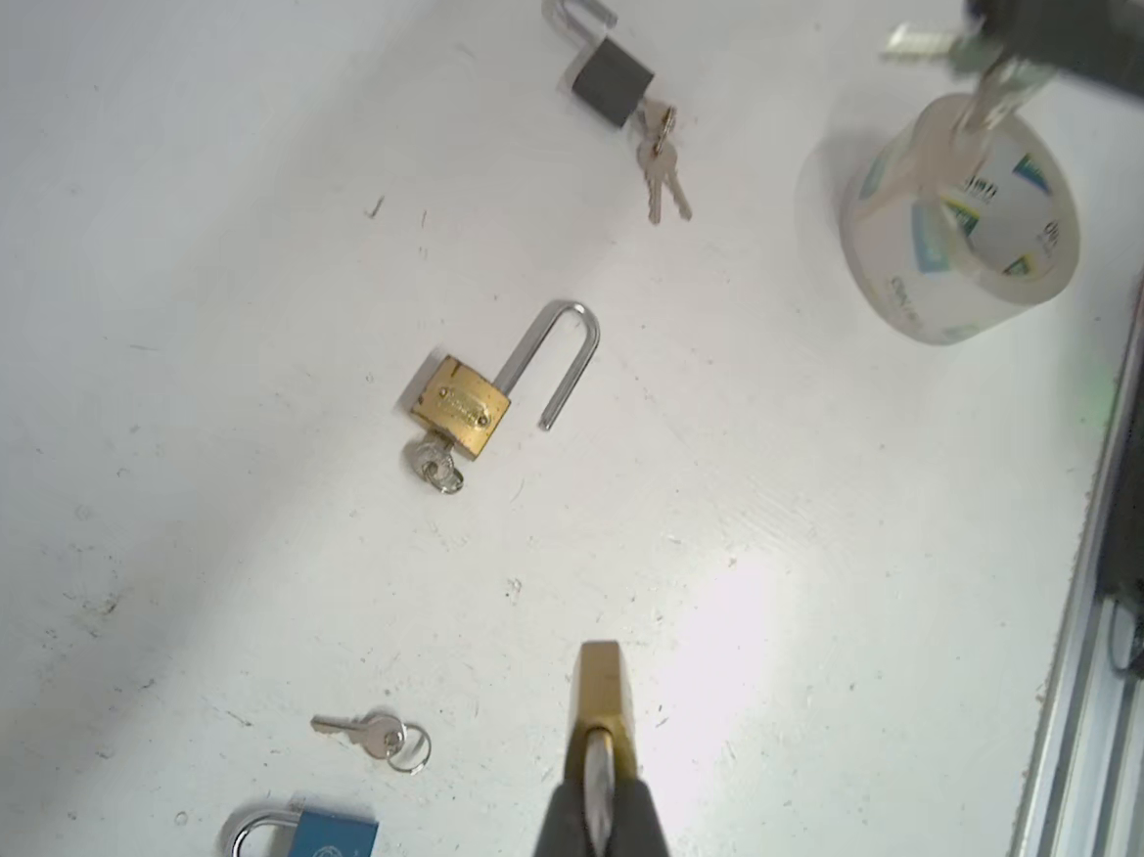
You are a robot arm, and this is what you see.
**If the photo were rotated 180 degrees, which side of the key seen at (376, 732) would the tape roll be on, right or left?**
left

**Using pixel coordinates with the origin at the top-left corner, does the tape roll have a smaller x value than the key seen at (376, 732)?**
no

